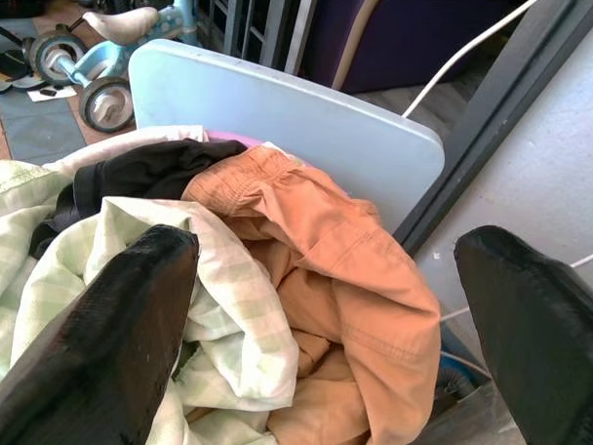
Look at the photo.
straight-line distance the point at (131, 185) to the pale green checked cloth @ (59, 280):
0.094 meters
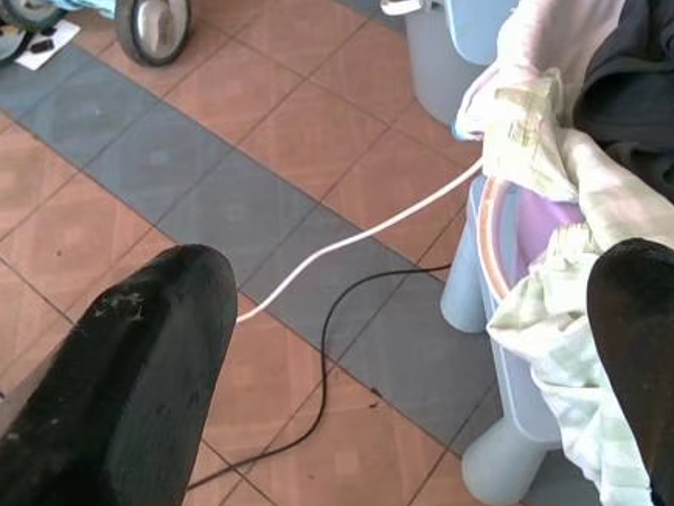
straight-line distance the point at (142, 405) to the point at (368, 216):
0.924 meters
